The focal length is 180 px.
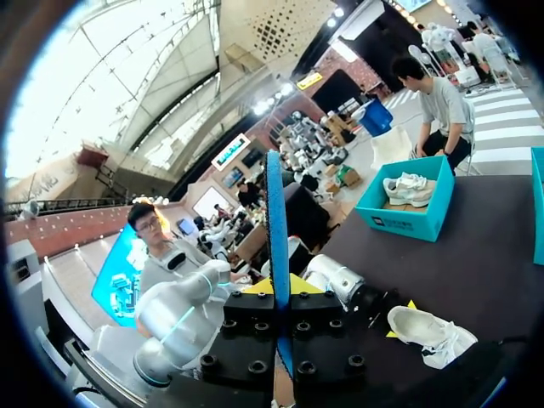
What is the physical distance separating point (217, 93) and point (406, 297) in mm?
7821

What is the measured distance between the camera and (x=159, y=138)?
4.945 m

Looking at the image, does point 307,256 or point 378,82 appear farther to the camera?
point 378,82

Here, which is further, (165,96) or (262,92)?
(262,92)

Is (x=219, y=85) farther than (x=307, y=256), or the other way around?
(x=219, y=85)

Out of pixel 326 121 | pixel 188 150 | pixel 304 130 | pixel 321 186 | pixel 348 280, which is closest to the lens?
pixel 348 280

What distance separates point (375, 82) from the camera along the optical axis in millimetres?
5187

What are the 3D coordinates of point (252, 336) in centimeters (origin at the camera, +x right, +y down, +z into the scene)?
(-1.3, 5.5, 6.2)

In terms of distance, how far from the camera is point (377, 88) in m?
5.138

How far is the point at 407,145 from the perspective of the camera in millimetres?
1531

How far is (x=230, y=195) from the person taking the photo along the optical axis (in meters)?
7.494

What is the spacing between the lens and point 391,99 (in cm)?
479.3

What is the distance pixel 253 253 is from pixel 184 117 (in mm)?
5924

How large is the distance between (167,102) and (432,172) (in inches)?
260.32

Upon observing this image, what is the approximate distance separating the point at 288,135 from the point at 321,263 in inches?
248.88

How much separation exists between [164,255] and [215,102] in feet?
23.072

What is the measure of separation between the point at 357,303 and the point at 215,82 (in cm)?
747.9

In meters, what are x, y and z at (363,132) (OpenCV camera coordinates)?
(2.345, -2.273, 4.568)

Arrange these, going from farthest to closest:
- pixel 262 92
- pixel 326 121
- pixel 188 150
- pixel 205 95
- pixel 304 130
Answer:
pixel 188 150 > pixel 262 92 > pixel 205 95 > pixel 326 121 > pixel 304 130

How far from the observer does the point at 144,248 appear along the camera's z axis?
3.437 feet

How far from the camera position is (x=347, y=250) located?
801 mm

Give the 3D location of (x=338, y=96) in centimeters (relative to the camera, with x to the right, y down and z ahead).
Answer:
(208.5, -429.0, 560.9)

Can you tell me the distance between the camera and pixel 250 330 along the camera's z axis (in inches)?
2.60
